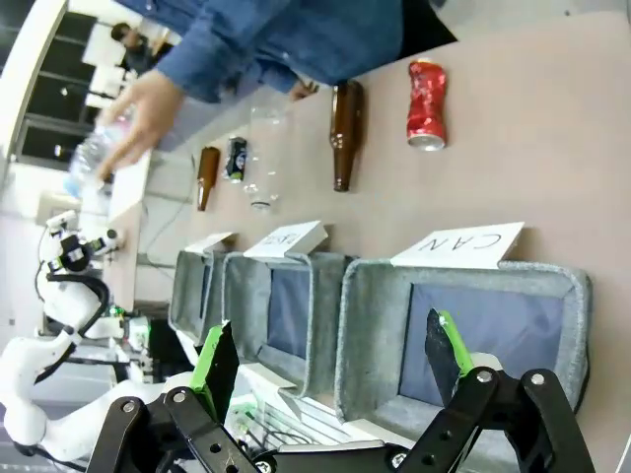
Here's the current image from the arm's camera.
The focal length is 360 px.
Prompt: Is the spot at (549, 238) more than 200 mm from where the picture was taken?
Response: yes

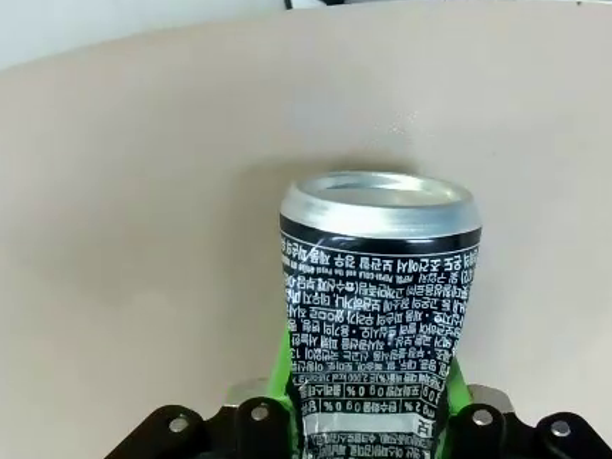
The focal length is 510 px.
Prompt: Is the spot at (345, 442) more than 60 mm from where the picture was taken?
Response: yes

